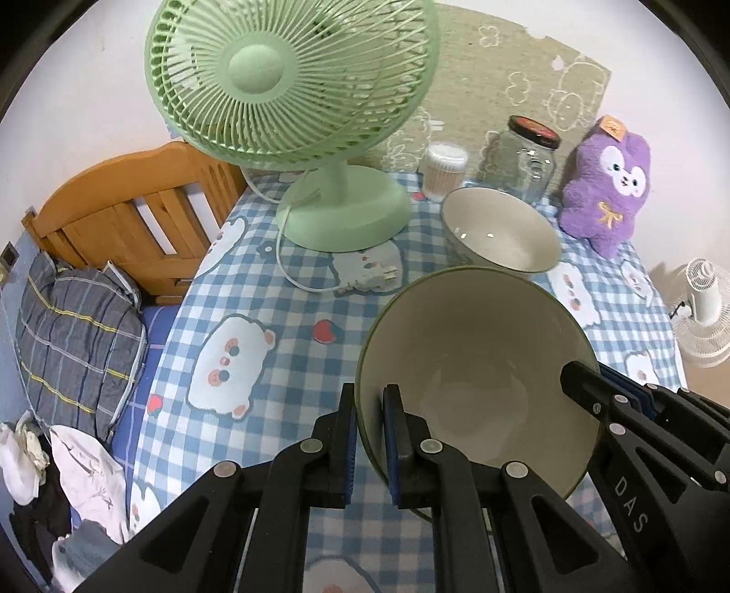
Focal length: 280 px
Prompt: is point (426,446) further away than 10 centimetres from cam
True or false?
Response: False.

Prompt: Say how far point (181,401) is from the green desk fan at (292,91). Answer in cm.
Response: 26.6

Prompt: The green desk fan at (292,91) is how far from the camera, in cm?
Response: 12.5

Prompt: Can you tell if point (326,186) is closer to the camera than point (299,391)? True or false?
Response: False.

